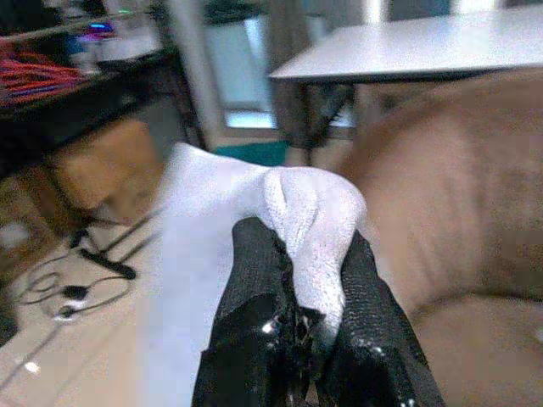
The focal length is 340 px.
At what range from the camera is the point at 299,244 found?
67 mm

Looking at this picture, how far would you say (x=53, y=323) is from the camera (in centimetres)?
121.4

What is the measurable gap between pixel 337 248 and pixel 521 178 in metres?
0.595

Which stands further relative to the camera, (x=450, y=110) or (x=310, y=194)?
(x=450, y=110)

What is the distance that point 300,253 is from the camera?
0.065 m

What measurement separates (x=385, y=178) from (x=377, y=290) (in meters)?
0.486

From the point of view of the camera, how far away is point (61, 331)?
117.7 cm

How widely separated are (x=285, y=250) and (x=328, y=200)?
0.016 m

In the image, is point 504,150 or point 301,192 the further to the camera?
point 504,150

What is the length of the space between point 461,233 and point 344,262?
579 mm

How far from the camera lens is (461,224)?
560mm

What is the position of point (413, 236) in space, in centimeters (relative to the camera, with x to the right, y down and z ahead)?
(21.9, 5.6, 53.7)

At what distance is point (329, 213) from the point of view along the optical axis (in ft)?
0.239

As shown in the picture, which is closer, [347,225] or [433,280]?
[347,225]

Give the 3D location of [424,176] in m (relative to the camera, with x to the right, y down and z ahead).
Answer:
(0.237, -0.038, 0.537)

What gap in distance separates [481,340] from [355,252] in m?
0.608

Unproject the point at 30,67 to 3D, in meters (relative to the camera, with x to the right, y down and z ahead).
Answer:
(-0.723, -0.400, 1.026)

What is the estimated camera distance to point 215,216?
11.6 centimetres

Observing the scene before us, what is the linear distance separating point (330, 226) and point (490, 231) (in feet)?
1.967

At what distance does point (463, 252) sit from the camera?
57.6 cm

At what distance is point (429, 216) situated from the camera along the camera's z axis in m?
0.544

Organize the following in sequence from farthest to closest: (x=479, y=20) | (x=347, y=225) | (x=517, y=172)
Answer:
(x=479, y=20), (x=517, y=172), (x=347, y=225)

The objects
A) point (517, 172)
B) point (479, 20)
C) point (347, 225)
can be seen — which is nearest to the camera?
point (347, 225)
